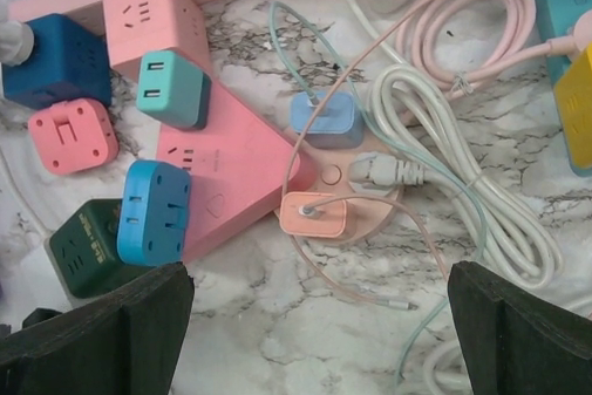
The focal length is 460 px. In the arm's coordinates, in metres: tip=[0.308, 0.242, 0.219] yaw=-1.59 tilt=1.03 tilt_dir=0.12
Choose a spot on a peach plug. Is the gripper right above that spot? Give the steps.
Peach plug: pixel (318, 213)
Going straight down, the gripper lands at: (390, 277)
Offset right in the image ≈ -0.035 m
Offset up in the image ≈ 0.038 m
Image right, in the arm's axes = (cos(yaw), sin(yaw)) = (cos(-1.59), sin(-1.59)) = (-0.019, -1.000)
Image up, in the arm's axes = (-sin(yaw), cos(yaw)) = (1.000, -0.019)
Move = offset right × image right + offset up × image up = -0.035 × (-0.019, -1.000) + 0.038 × (1.000, -0.019) = (0.039, 0.034) m
Target = tip + move = (0.308, 0.242) + (0.039, 0.034) = (0.347, 0.276) m
Distance to move = √(0.039² + 0.034²) = 0.052 m
Lined up (within 0.02 m)? 0.052 ≥ 0.02, so no
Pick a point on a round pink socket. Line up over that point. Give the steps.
Round pink socket: pixel (349, 177)
Going straight down, the gripper lands at: (390, 277)
Offset right in the image ≈ -0.021 m
Offset up in the image ≈ 0.068 m
Image right, in the arm's axes = (cos(yaw), sin(yaw)) = (cos(-1.59), sin(-1.59)) = (-0.019, -1.000)
Image up, in the arm's axes = (-sin(yaw), cos(yaw)) = (1.000, -0.019)
Move = offset right × image right + offset up × image up = -0.021 × (-0.019, -1.000) + 0.068 × (1.000, -0.019) = (0.068, 0.020) m
Target = tip + move = (0.308, 0.242) + (0.068, 0.020) = (0.376, 0.262) m
Distance to move = √(0.068² + 0.020²) = 0.071 m
Lined up to begin with (within 0.02 m)? 0.071 ≥ 0.02, so no
